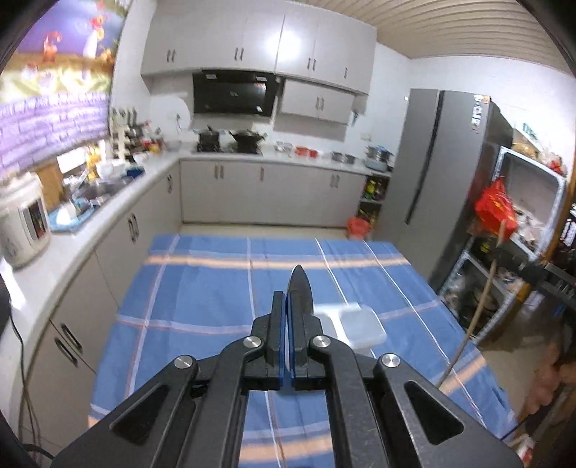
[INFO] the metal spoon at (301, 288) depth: 12.3 cm.
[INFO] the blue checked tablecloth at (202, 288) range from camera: 46.0 cm.
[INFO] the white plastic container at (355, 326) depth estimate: 35.5 cm.
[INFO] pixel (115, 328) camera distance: 30.9 cm.
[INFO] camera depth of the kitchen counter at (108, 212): 72.8 cm.
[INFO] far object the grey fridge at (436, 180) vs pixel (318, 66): Pixel (318, 66).
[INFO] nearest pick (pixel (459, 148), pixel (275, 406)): Pixel (275, 406).
